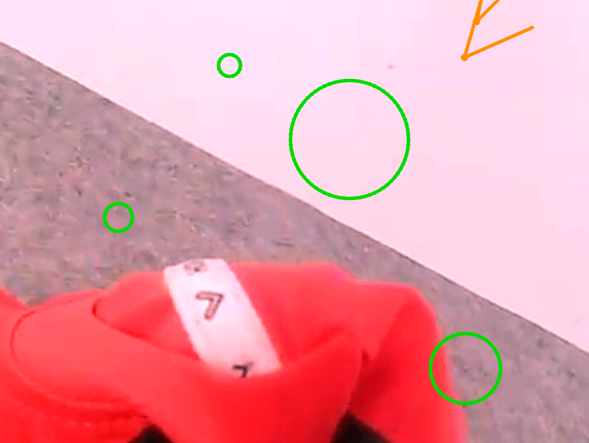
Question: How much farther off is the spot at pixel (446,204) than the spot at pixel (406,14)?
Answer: Around 0.080 metres

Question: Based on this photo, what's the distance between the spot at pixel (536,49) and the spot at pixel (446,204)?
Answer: Around 0.117 metres

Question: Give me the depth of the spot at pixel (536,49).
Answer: Around 0.383 metres

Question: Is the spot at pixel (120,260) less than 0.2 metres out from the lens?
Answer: No

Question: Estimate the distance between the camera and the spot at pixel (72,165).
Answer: Around 0.430 metres

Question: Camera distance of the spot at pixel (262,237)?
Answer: Around 0.462 metres

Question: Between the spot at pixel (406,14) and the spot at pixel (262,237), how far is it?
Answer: Around 0.156 metres

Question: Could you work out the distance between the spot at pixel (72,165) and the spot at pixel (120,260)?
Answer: Around 0.063 metres

